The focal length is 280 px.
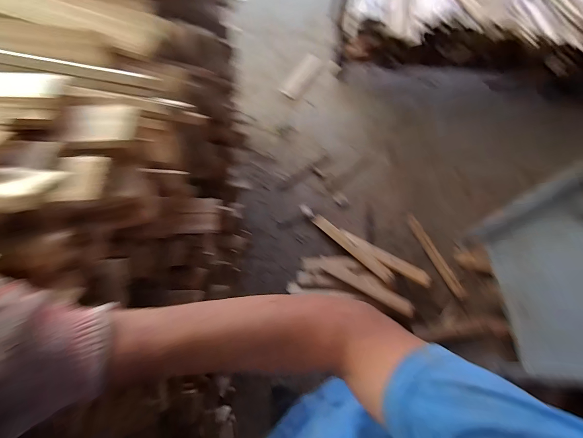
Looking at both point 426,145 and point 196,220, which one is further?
point 426,145

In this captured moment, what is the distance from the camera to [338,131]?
6.822ft

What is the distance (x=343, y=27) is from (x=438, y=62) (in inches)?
29.90

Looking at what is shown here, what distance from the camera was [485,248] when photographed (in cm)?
147.2

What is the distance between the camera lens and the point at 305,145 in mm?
1897

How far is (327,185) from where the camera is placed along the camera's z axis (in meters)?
1.80

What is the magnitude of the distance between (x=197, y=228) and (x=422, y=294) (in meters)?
1.37

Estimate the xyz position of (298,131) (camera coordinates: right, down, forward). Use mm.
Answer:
(51, -597, 1924)

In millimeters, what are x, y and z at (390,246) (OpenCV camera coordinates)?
(572, 157, 1635)

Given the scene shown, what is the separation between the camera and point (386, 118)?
214.7 cm

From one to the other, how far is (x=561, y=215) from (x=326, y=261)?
984mm

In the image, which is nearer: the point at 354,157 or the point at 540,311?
the point at 540,311

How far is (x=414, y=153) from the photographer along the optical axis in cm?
190.9

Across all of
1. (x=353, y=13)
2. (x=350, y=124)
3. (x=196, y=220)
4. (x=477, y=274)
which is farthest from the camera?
(x=350, y=124)

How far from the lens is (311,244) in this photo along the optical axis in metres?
1.59

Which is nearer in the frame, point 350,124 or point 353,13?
point 353,13

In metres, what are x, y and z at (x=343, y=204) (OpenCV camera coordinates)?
(0.324, -0.091, 1.747)

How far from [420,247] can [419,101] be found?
130.0 cm

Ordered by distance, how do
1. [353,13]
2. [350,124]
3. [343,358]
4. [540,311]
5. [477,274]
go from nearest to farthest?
[343,358], [540,311], [477,274], [353,13], [350,124]

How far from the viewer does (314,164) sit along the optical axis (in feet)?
6.05

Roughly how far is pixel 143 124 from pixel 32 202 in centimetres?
21.0

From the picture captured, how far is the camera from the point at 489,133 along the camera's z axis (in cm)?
202.0

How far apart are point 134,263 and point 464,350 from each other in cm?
150.7
